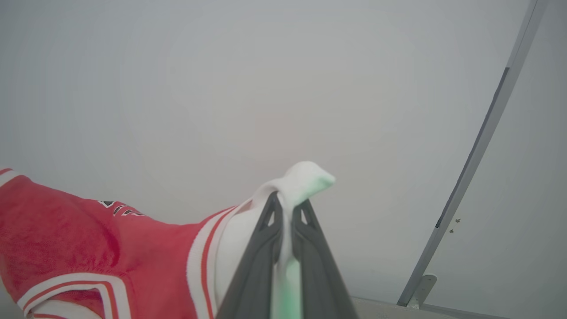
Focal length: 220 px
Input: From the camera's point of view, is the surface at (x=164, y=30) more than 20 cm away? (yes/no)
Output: Yes
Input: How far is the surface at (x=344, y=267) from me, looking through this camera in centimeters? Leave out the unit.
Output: 63.4
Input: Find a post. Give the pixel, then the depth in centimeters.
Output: (x=478, y=151), 44.9 cm
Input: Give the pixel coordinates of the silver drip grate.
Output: Not in view
